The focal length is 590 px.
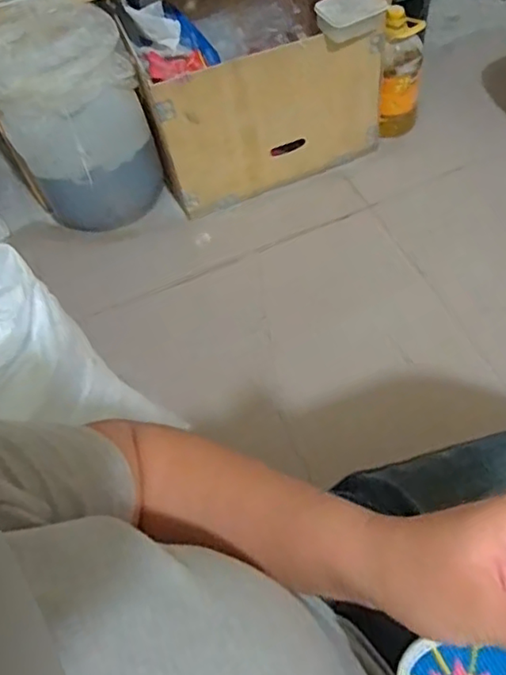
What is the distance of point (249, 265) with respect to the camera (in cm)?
134.2

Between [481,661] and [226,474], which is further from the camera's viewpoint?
[226,474]

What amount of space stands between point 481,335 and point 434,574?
1.00 m

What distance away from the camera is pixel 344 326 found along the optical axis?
4.089ft

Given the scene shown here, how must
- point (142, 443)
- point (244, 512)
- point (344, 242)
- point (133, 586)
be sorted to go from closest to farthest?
1. point (133, 586)
2. point (244, 512)
3. point (142, 443)
4. point (344, 242)

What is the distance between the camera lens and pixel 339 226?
4.426 feet

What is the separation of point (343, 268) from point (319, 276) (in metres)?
0.06

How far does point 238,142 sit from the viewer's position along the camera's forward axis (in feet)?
4.19

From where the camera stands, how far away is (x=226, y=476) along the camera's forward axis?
388mm

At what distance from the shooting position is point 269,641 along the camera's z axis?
0.839ft

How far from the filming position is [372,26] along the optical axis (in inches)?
43.92

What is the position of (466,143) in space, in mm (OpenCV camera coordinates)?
(557, -513, 1393)

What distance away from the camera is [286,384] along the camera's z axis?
1.23 meters

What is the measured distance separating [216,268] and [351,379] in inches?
15.66

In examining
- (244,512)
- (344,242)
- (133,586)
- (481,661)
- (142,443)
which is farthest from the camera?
(344,242)

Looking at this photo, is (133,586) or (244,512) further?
(244,512)

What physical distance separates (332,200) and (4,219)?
2.738ft

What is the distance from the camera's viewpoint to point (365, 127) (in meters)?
1.36

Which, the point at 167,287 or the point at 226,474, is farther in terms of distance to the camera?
the point at 167,287

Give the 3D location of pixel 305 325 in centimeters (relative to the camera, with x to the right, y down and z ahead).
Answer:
(12.0, -4.6, 125.8)

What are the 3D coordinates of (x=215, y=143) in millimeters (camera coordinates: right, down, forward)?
(-77, -450, 1260)

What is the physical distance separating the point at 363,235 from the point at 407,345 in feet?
0.92

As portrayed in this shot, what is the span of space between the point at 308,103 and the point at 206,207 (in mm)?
348
